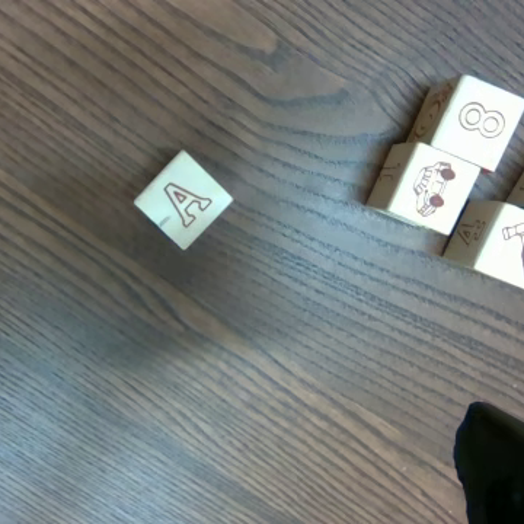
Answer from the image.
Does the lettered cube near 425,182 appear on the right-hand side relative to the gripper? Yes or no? yes
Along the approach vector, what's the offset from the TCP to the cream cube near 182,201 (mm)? ~114 mm
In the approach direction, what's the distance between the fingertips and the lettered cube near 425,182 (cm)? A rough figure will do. ~12 cm
